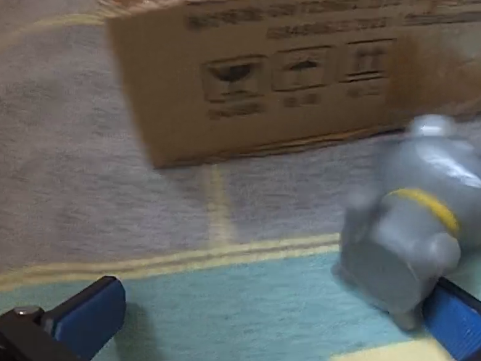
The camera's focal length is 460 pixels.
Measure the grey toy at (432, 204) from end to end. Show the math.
Real size ≈ 6.1 cm
Endpoints: (360, 295), (478, 149)
Apparent size = √((478 - 360)² + (295 - 149)²) = 188 px
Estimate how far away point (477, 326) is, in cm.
10.2
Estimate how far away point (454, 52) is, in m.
0.169
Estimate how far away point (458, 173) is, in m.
0.134
